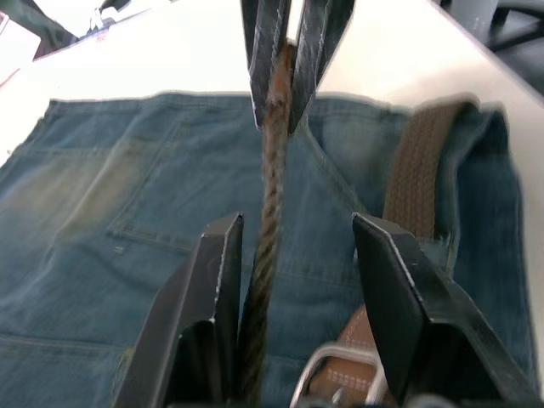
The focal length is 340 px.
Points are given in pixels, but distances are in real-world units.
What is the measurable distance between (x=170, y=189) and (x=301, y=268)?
142 mm

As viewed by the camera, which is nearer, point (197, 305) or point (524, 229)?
point (197, 305)

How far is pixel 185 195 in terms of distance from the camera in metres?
0.27

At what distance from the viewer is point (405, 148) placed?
0.644 ft

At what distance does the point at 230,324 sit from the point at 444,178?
0.16 m

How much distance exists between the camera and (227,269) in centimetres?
7.1

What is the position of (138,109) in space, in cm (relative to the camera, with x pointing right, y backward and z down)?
(-14.3, -35.8, -10.1)

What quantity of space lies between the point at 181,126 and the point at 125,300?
17.2cm

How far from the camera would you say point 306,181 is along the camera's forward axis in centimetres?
24.1

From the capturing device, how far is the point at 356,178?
22.3 centimetres

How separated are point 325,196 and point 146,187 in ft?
0.52

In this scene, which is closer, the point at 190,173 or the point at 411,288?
the point at 411,288

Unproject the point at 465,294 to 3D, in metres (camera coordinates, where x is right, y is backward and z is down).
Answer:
(0.037, -0.063, 0.017)

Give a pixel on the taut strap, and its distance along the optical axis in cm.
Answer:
[267, 238], 8.4 cm

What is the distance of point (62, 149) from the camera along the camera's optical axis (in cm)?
36.9

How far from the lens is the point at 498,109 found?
20.6cm

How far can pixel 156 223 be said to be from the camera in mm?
264

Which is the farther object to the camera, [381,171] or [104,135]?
[104,135]
